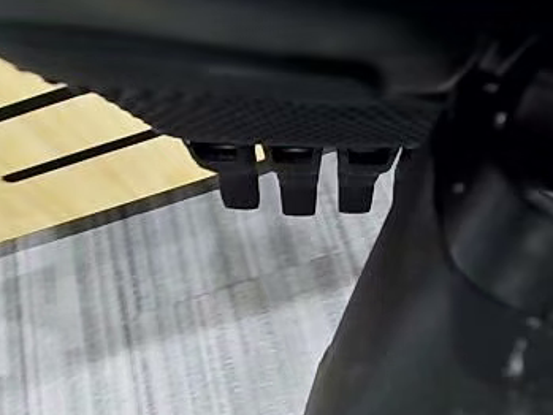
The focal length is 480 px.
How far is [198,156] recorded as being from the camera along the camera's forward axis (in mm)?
126

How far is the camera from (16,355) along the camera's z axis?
74.2 centimetres

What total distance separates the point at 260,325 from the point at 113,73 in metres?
0.64

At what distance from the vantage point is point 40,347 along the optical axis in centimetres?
74.0

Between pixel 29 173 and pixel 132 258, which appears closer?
pixel 29 173

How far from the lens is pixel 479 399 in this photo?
58mm

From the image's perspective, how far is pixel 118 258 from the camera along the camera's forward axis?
0.78 metres

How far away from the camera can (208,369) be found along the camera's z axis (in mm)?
665

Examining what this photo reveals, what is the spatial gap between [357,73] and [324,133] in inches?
1.03

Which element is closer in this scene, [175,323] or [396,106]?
[396,106]

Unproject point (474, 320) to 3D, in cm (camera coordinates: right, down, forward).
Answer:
(2.4, 1.4, 5.4)

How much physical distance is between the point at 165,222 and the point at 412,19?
765 mm

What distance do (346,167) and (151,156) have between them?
0.54m

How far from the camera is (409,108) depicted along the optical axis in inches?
2.63

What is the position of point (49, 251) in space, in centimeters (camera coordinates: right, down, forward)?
(-35.5, 7.3, 81.4)

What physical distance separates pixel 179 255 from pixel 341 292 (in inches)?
10.14

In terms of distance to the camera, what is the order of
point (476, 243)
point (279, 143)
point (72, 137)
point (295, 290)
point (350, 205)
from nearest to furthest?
point (476, 243) → point (279, 143) → point (350, 205) → point (72, 137) → point (295, 290)

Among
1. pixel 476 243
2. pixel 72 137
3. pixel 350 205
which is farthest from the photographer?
pixel 72 137

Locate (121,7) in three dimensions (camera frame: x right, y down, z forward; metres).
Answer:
(-0.015, -0.019, 0.052)

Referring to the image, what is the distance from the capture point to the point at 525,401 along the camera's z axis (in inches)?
2.20

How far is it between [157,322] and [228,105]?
0.69 metres

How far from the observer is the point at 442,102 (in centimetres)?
6.3
